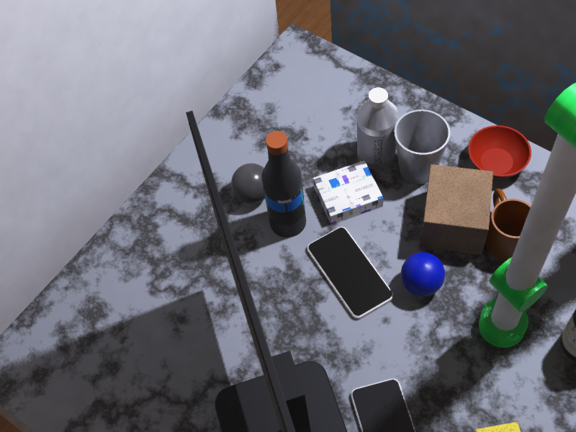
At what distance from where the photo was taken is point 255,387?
1.216 metres

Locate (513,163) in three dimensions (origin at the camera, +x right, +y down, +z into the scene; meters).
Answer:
(0.376, -0.087, 1.386)

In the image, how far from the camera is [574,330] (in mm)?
1156

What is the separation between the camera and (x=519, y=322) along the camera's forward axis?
121.2 centimetres

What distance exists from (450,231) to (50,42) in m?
0.641

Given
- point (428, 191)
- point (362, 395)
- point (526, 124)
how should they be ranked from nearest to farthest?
point (362, 395) → point (428, 191) → point (526, 124)

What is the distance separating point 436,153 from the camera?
129.5cm

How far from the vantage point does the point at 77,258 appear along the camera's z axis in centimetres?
135.9

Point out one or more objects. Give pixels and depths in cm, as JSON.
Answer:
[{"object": "box", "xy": [348, 192], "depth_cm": 135.3}, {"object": "bottle", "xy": [283, 188], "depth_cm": 122.7}]

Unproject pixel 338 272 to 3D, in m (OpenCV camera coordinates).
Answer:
(0.080, 0.089, 1.303)

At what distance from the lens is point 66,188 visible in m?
1.329

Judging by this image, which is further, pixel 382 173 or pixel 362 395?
pixel 382 173

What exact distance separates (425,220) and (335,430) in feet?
1.105

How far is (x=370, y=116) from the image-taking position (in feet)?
4.275

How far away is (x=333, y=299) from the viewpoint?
1.289 m

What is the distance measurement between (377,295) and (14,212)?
0.564 m

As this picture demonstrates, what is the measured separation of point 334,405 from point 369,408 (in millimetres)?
50

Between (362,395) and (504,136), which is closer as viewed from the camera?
(362,395)
